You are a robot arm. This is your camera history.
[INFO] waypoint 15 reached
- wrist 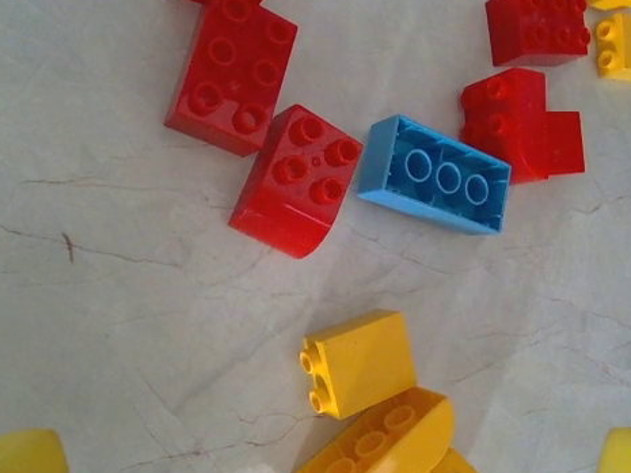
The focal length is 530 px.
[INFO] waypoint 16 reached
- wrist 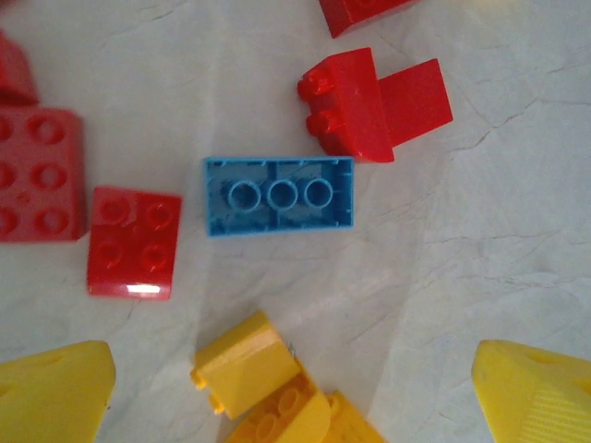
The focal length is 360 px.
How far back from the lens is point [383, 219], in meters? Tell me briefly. Point [383, 219] sits about 0.192 metres away.
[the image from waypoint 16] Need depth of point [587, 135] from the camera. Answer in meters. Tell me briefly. The camera is 0.229 metres from point [587, 135].
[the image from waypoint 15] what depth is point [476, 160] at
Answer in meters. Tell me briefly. 0.230 metres or so.
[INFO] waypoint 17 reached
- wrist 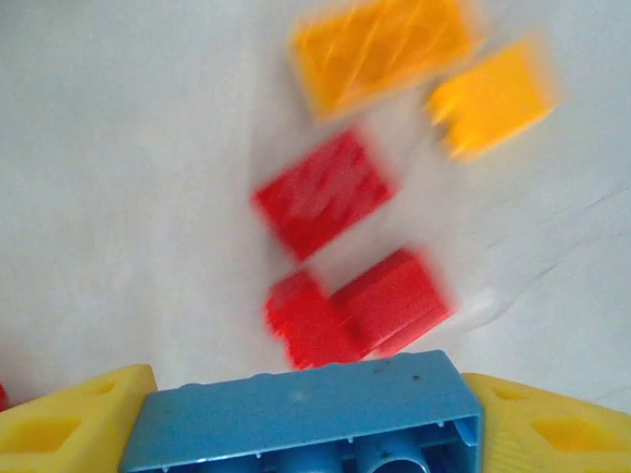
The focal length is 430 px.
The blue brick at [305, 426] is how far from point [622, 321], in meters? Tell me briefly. Best guess: 0.208 metres.
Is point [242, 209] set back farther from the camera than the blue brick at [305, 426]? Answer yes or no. Yes.
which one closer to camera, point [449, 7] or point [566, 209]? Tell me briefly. Should be point [449, 7].
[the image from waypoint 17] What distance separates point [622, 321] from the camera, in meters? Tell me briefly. 0.213 metres from the camera.
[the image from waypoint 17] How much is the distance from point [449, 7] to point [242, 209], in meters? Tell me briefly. Looks like 0.107 metres.
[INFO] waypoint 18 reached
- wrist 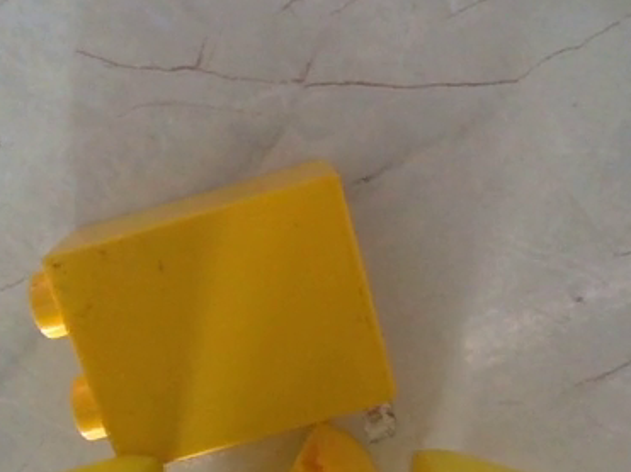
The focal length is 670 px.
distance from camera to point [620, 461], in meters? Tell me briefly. The camera is 0.112 metres from point [620, 461].
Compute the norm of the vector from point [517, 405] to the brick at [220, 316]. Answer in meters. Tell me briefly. It's about 0.053 metres.
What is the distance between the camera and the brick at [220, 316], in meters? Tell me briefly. It's roughly 0.083 metres from the lens.
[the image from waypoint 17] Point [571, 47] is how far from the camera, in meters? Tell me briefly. About 0.185 metres from the camera.
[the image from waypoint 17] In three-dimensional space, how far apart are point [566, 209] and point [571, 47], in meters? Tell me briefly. approx 0.071 metres
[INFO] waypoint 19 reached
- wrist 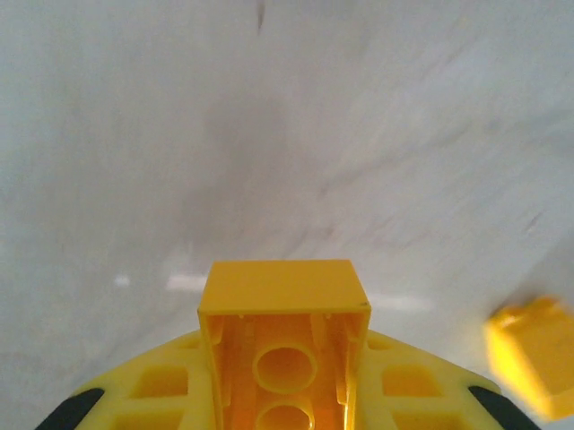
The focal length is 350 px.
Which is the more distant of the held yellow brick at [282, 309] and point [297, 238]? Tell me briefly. Point [297, 238] sits farther back.
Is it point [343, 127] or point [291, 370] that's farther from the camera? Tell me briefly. Point [343, 127], I'd say.
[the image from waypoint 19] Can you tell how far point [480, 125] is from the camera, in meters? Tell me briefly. Somewhere near 0.137 metres.
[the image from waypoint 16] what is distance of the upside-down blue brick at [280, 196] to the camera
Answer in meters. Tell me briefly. It's 0.155 metres away.
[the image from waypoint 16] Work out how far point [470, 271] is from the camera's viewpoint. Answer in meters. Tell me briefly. 0.215 metres or so.
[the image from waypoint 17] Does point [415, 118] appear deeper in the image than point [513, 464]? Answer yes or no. Yes.
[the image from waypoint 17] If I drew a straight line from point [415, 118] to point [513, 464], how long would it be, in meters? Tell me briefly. About 0.139 metres.
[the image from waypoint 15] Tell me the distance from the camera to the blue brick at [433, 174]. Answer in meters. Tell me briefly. That's 0.216 metres.
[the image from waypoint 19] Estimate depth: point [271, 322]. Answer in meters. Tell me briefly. Close to 0.071 metres.
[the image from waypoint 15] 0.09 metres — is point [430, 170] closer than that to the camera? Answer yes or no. No.
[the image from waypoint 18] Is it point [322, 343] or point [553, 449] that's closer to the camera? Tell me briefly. Looks like point [322, 343].
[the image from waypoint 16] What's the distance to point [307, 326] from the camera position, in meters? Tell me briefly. 0.187 metres, roughly.
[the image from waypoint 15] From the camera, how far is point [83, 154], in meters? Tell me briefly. Around 0.177 metres.
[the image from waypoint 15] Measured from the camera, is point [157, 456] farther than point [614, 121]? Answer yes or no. No.
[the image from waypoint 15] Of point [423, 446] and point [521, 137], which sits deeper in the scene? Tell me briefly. Looks like point [521, 137].
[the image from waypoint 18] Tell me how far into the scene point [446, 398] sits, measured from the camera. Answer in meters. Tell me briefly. 0.106 metres, roughly.
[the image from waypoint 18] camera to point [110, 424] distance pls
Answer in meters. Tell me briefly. 0.084 metres, roughly.
